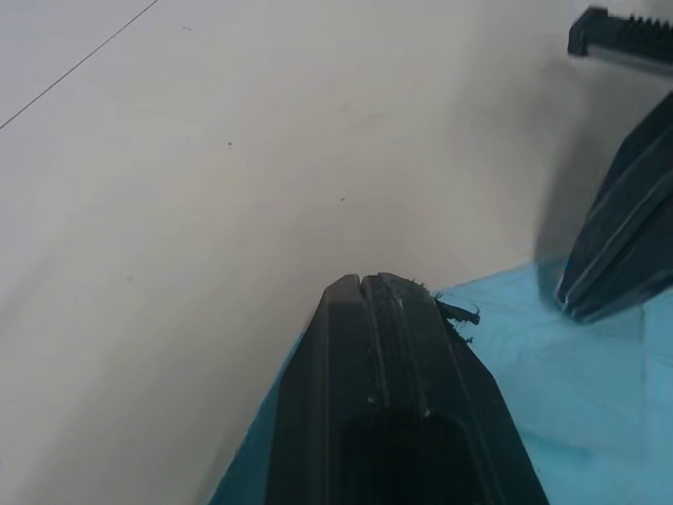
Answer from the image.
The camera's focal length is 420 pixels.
Q: For this image, determine the depth of point (437, 133). I need it in millimetres. Digits only.
A: 128
Q: How far is it from point (639, 54) over to point (278, 315) (millimetres)? Digits only.
A: 111
Q: Along the viewing direction, how far away is point (544, 106) (millimetres)? Digits only.
A: 129
Q: How much distance separates the camera from point (646, 143) (millimetres)? Digits only.
A: 83
Q: From the camera, how far is point (639, 54) (millimetres)? Digits only.
A: 103
Q: How much is the distance from point (468, 289) to point (544, 106) (millimetres)? Digits only.
A: 70
